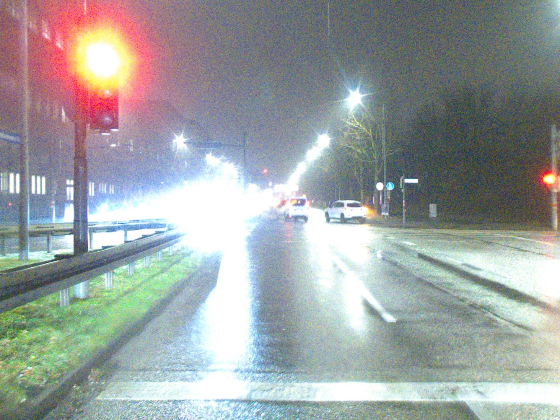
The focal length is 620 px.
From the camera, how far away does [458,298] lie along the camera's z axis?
10117 mm

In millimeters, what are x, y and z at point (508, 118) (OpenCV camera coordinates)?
(20512, -7798, 54718)

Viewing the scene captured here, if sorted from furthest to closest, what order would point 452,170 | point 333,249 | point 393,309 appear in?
1. point 452,170
2. point 333,249
3. point 393,309

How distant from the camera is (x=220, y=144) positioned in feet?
150

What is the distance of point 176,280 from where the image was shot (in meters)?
10.9

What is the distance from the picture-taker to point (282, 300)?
9.93 meters

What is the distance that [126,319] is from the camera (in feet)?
23.9

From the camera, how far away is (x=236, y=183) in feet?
139

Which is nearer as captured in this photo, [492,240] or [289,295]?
[289,295]

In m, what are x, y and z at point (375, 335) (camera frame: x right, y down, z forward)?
(1.13, 1.41, 7.28)

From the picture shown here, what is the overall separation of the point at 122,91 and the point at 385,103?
4903cm

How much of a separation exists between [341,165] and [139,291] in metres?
68.9

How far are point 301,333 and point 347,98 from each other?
52708mm

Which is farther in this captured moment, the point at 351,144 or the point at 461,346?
the point at 351,144

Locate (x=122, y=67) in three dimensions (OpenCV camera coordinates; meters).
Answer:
(-2.22, -1.93, 8.79)

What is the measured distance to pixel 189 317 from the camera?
27.7ft

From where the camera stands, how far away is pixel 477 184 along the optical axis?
6075cm

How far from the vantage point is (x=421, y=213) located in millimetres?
61374

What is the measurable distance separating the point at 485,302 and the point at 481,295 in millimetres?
574

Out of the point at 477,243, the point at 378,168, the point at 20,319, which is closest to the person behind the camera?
the point at 20,319

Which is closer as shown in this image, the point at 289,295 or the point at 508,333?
the point at 508,333

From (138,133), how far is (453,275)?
57.5m

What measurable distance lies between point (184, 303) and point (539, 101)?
49.4 metres
